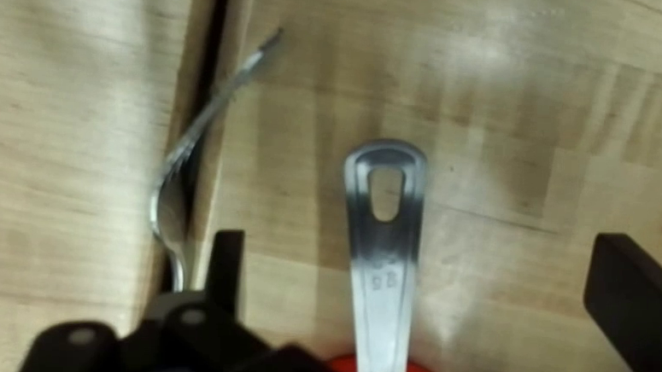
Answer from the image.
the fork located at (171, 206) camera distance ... 179 mm
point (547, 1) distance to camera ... 166 mm
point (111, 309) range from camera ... 195 mm
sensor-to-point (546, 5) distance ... 166 mm
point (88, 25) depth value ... 162 mm
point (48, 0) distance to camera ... 159 mm
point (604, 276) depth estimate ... 157 mm
